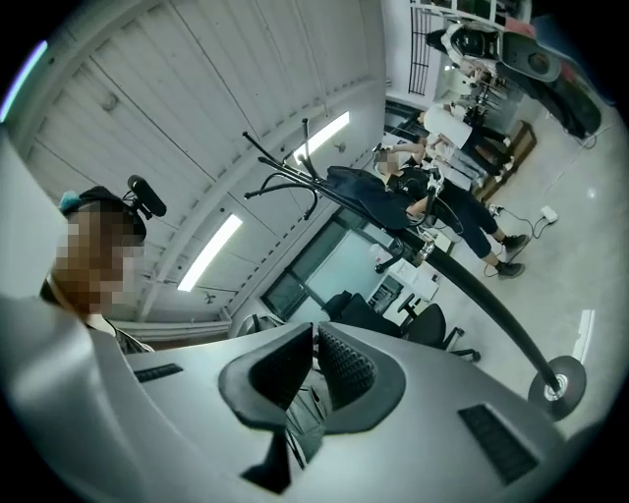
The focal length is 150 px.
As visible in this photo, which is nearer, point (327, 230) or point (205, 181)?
point (205, 181)

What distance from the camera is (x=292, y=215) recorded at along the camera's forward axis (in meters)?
2.922

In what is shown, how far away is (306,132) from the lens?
44.1 cm

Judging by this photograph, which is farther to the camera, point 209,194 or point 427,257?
point 209,194

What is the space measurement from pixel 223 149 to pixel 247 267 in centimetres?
214.0

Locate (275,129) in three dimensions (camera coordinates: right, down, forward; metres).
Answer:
(-0.473, -1.508, 1.521)

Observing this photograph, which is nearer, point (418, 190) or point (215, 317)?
point (418, 190)

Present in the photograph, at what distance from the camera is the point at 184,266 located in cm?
168.9

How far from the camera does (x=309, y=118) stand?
1.545 meters

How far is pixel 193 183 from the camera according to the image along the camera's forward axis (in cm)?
125.6

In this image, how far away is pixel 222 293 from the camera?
2657 millimetres

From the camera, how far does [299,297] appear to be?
10.367 feet

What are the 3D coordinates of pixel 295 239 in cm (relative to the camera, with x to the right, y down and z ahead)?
(-39.0, -23.0, 312.7)

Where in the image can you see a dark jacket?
(373, 201)

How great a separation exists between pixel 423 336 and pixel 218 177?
2456mm

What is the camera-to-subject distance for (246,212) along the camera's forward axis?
80.48 inches

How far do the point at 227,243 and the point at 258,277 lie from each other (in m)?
1.190

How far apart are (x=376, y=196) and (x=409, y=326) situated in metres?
1.376
